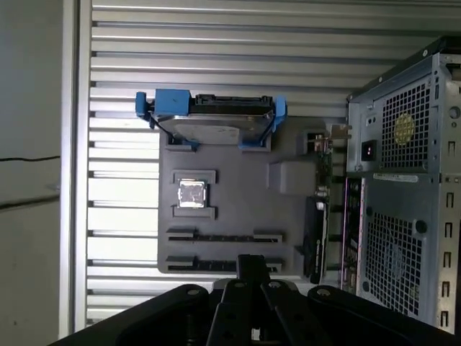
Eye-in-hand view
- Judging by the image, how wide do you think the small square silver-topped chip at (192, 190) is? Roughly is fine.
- 3 centimetres
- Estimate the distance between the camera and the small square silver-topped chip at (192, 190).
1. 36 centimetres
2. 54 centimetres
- 1
